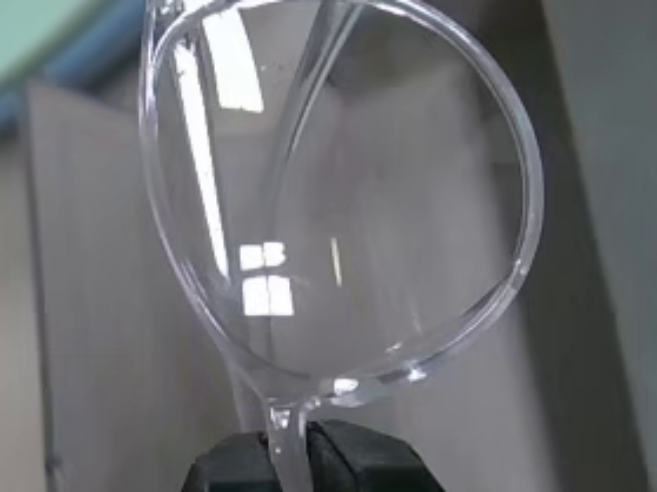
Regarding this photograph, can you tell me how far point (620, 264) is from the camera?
0.138 m

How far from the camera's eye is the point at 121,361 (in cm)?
11.6

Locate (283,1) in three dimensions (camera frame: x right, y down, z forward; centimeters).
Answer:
(-0.6, -3.2, 12.7)

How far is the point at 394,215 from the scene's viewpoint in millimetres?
135

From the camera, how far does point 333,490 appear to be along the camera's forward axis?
3.39 inches

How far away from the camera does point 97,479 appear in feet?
0.362

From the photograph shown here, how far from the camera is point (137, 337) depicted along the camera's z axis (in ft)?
0.387

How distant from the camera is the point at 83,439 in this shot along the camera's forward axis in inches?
4.40

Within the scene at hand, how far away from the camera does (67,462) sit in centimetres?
11.0

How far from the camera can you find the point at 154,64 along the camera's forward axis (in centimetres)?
12.5
